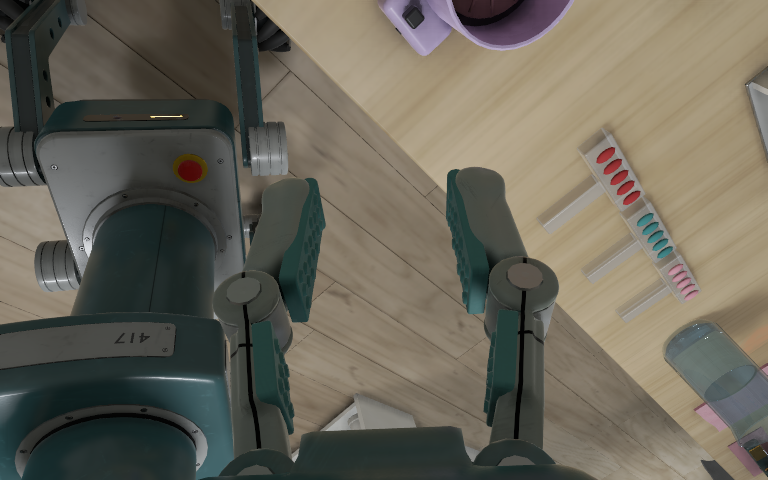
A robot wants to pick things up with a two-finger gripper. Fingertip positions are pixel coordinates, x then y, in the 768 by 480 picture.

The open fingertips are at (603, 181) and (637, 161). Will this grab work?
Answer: No

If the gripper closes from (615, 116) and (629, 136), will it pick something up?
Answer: No

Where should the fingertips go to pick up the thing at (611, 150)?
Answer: [[580, 163], [613, 133]]

